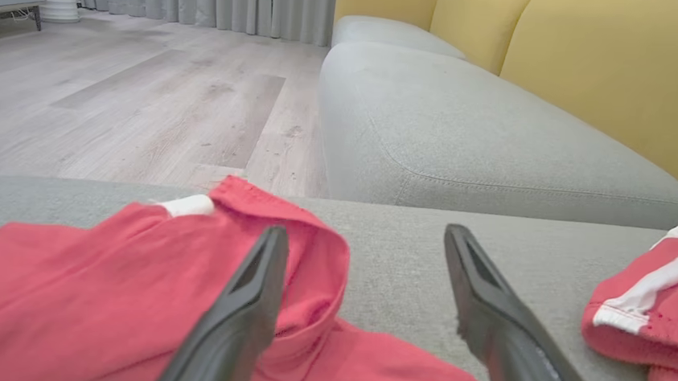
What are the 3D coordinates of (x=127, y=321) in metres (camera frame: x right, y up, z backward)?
(-0.064, -0.040, -0.120)

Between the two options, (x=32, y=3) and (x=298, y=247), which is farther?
(x=32, y=3)

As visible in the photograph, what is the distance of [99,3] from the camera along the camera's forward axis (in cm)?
323.6

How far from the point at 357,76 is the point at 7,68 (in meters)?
1.600

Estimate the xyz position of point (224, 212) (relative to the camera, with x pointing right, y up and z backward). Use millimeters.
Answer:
(-50, -10, -175)

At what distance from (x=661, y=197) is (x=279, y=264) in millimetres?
707

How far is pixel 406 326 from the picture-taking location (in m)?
0.201

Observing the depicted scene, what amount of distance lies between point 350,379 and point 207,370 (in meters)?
0.090

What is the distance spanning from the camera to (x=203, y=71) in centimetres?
206.8

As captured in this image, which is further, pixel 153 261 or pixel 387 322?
pixel 387 322

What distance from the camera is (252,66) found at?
92.01 inches

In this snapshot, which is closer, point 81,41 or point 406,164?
point 406,164

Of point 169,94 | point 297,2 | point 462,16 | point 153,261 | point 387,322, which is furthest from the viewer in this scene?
point 297,2

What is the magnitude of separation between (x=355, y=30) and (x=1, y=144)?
1.400 meters

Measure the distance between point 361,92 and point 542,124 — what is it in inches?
14.20

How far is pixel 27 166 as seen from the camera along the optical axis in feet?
3.328

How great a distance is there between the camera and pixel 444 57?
1315 millimetres

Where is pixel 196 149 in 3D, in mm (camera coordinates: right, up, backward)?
(-436, 124, -1244)

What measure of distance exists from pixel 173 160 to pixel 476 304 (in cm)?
119.8

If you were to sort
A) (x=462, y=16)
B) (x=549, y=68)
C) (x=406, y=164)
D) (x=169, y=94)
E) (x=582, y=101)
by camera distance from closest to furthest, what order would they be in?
(x=406, y=164), (x=582, y=101), (x=549, y=68), (x=169, y=94), (x=462, y=16)

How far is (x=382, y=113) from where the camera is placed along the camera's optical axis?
27.18 inches

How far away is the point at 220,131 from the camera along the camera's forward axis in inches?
55.14

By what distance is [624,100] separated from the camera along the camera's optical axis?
0.846 metres
